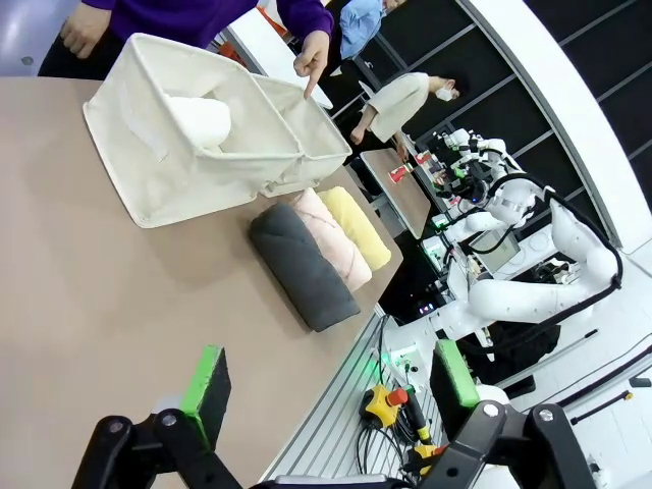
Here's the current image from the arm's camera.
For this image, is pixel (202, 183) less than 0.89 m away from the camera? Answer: Yes
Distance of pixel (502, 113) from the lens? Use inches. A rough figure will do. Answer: 151 in
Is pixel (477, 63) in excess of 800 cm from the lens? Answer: No
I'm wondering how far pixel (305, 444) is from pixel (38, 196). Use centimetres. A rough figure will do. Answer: 59 cm
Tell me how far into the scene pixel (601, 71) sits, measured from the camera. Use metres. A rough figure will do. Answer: 3.04 m
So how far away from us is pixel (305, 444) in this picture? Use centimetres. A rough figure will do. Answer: 63 cm
